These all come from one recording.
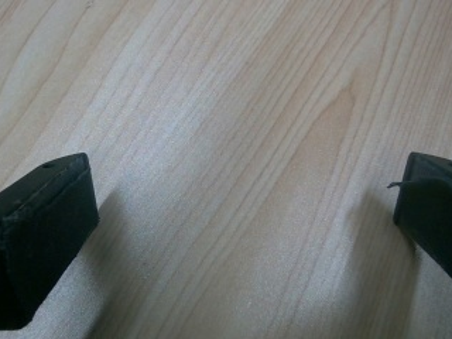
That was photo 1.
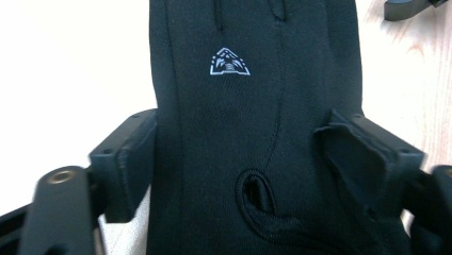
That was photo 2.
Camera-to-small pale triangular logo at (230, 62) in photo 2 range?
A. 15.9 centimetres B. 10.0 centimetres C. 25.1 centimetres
B
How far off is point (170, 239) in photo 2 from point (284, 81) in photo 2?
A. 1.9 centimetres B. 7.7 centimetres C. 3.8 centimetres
B
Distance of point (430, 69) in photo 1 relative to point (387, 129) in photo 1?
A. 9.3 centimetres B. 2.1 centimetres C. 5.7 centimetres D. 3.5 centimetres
D
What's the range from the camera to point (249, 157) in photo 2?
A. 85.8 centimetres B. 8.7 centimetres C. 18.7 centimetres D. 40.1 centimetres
B
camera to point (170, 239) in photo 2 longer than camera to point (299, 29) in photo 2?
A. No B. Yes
A
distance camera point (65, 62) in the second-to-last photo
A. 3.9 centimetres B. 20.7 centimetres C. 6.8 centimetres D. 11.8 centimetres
D
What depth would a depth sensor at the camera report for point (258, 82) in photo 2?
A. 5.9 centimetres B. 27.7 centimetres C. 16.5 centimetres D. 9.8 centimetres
D
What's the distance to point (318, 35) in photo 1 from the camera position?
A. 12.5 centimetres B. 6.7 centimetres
A
